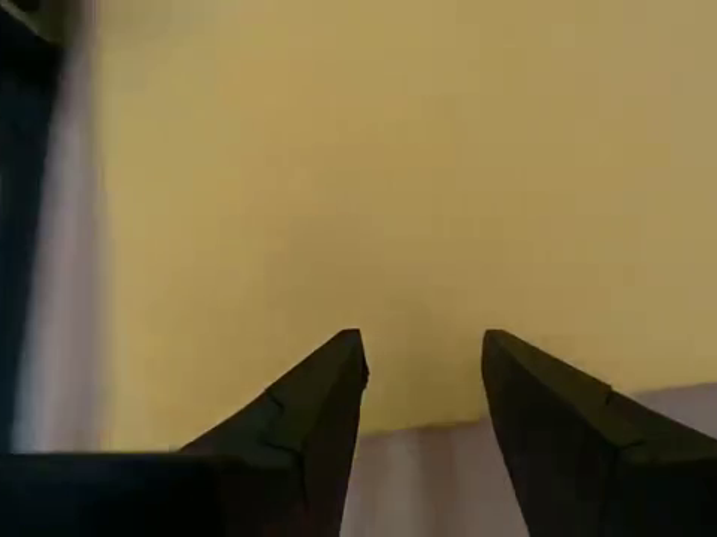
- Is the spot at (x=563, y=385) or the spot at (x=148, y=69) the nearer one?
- The spot at (x=563, y=385) is the nearer one.
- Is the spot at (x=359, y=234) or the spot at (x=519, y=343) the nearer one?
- The spot at (x=519, y=343) is the nearer one.
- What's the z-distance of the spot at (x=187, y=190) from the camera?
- Around 14 cm.
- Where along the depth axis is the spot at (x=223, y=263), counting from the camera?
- Depth: 13 cm.
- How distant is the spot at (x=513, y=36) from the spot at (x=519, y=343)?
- Around 9 cm, point to point.
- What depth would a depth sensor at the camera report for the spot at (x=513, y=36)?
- About 14 cm.
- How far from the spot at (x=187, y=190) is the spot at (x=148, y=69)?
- 4 cm
